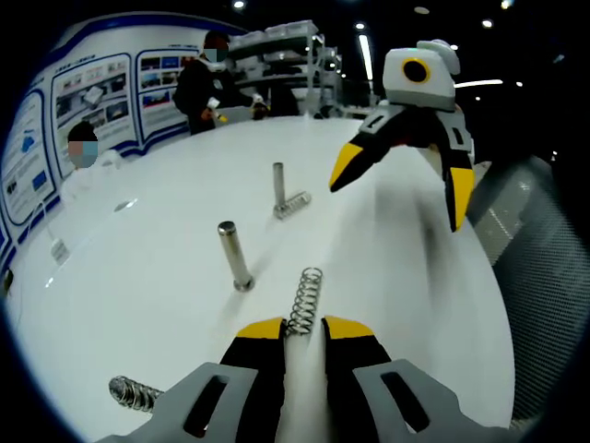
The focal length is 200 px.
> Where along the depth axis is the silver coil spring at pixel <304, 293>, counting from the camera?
140 millimetres.
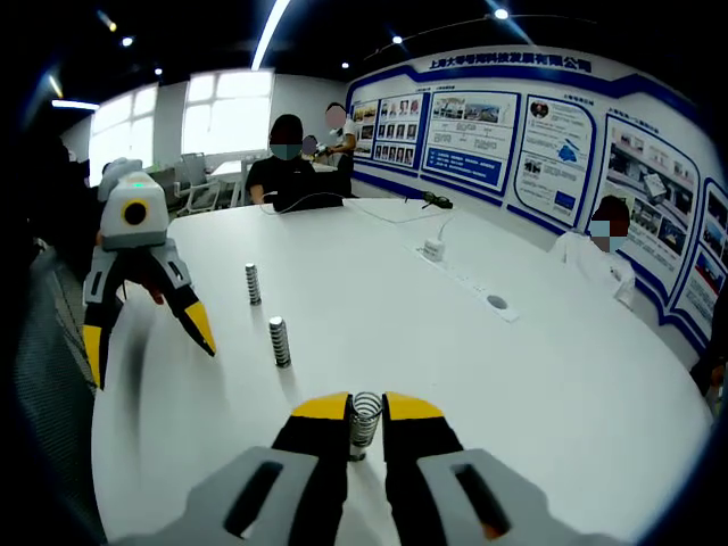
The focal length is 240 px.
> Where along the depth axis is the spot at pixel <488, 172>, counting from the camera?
1919 millimetres.
